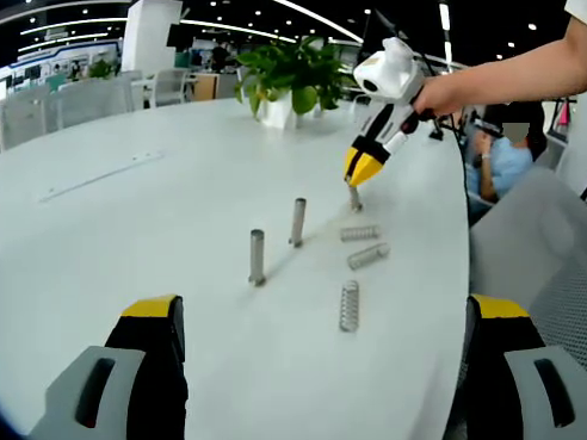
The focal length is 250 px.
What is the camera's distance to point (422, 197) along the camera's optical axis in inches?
17.52

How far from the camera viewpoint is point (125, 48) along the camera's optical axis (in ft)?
12.30

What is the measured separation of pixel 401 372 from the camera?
164mm

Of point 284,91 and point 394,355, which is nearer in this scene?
point 394,355

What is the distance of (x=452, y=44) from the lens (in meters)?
3.75

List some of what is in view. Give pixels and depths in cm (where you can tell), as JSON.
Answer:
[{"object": "springs", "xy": [351, 304], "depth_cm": 22.3}, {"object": "grey mesh chair", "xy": [572, 307]}]

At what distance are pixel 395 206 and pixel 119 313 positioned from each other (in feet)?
1.35

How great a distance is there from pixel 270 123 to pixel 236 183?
0.42 m

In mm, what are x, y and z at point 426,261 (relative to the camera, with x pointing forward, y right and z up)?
(285, 165, -57)

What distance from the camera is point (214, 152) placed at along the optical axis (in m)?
0.52

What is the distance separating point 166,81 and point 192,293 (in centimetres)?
313.1

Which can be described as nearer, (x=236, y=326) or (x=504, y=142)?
(x=236, y=326)

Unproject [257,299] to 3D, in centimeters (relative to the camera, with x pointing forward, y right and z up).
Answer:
(22.2, -3.4, -7.3)

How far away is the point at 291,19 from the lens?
15.743 ft

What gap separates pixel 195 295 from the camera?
0.21 metres

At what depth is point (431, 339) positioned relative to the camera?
0.623 feet

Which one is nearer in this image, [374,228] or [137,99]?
[374,228]

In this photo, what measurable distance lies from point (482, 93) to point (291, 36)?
6.79 meters
